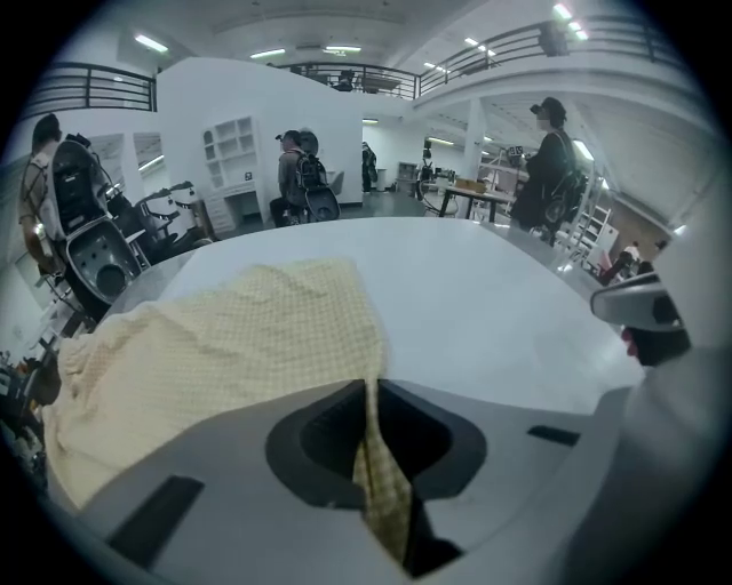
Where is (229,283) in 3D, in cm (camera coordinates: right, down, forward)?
(-18.4, -1.3, 19.0)

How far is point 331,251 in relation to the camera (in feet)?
0.861

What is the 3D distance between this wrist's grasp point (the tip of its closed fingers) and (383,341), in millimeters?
37

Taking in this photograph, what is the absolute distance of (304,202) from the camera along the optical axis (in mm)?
1695

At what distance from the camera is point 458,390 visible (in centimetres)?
11.2

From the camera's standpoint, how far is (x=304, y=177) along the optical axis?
4.975ft

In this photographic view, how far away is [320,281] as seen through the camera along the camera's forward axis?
198mm

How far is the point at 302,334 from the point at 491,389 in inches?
6.23

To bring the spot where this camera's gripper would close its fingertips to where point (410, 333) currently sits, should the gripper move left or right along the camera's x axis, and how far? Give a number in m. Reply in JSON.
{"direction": "right", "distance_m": 0.029}

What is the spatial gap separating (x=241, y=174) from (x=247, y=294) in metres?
3.768

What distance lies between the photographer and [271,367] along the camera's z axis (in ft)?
0.376

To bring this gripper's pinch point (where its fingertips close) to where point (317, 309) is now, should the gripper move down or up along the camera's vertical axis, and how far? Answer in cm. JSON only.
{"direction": "up", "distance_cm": 3.9}

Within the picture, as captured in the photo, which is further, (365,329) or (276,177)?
(276,177)

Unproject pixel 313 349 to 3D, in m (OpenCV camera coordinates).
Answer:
(-0.043, 0.043, 0.126)

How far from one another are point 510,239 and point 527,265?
0.474ft

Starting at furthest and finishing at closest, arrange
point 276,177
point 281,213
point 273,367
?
point 276,177, point 281,213, point 273,367

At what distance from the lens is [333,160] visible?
2.713 m

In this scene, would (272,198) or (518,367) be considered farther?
(272,198)

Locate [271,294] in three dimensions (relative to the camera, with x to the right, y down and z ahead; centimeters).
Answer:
(-9.4, 0.0, 15.3)

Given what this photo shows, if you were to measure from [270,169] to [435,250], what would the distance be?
139.62 inches

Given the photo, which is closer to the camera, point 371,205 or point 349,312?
point 349,312

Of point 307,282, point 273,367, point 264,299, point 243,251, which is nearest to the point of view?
point 273,367

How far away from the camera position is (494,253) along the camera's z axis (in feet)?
0.969

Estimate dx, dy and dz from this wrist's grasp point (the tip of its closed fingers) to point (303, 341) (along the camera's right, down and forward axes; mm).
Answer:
(-60, -16, 19)

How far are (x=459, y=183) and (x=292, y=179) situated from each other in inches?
68.48

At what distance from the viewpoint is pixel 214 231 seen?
2.366 meters

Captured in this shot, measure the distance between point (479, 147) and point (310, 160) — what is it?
2.834m
